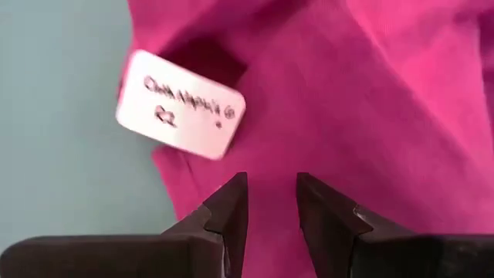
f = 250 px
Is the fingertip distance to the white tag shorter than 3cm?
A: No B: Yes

A: No

